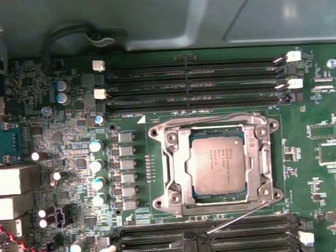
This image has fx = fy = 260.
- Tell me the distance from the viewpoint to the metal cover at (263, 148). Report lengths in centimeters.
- The depth of the metal cover at (263, 148) is 19.7cm.
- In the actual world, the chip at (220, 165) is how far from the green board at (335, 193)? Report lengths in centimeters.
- The estimated distance from the green board at (335, 193) to the chip at (220, 165) is 9.9cm.
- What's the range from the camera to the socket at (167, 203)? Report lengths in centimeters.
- The range from the camera to the socket at (167, 203) is 19.6cm.
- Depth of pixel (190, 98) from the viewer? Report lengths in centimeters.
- The estimated depth of pixel (190, 98) from the camera is 20.2cm.
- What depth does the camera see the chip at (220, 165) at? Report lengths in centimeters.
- From the viewpoint of this photo, the chip at (220, 165) is 19.4cm away.
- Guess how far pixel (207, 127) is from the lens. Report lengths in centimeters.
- Along the camera's viewing axis, pixel (207, 127) is 20.0cm out.
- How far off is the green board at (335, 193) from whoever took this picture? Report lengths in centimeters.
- Relative to the camera, the green board at (335, 193) sits at a depth of 20.2cm.
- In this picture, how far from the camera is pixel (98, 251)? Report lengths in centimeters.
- Relative to the camera, pixel (98, 251) sits at a depth of 18.7cm.
